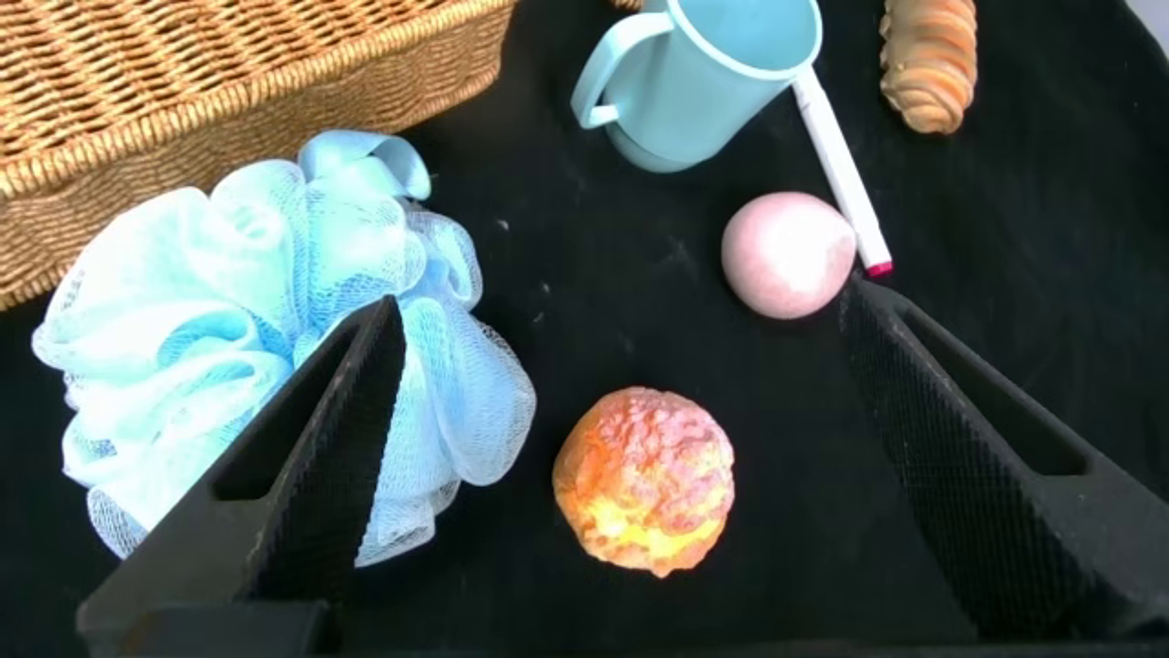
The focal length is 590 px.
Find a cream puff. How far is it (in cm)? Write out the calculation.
Position in the image: (643, 481)
Edge pixels: (620, 565), (669, 392)
Span in pixels = √((669 − 620)² + (565 − 392)²) = 180 px
Physical span ≈ 7.3 cm
Depth = focal length × physical span / span in pixels = 590 × 7.3 / 180 = 23.9 cm
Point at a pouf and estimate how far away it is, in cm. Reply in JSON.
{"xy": [256, 348], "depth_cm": 14.8}
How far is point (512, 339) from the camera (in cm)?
27.4
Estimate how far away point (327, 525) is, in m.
0.087
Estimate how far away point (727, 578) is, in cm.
27.3
